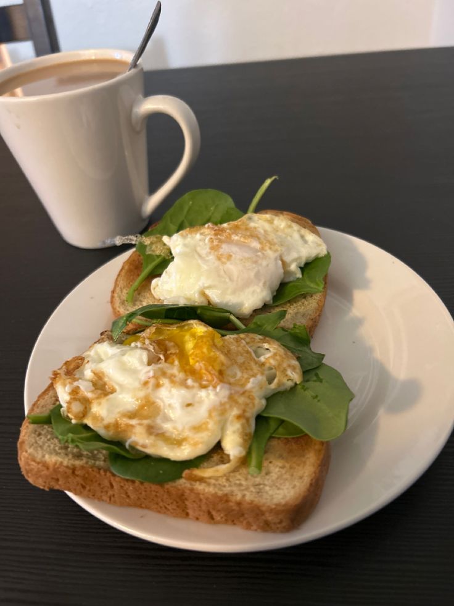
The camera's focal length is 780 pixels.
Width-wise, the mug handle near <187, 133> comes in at 3.5 centimetres.
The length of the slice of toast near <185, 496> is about 11.8 centimetres.
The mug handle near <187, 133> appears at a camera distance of 42.0 centimetres.
